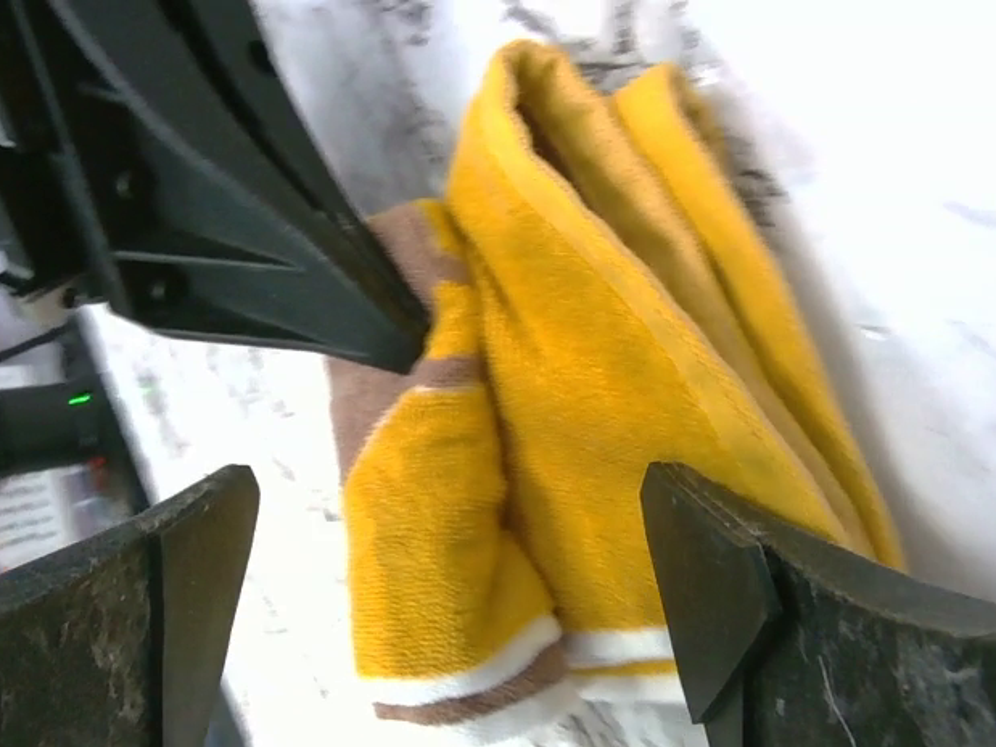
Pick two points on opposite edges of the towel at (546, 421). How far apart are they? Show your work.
True span: about 13.4 cm
Edges: (446, 194), (671, 702)
Apparent span = sqrt((671 - 446)^2 + (702 - 194)^2) = 556 px
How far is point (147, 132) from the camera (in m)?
0.159
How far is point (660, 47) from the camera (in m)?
0.144
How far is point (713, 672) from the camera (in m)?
0.110
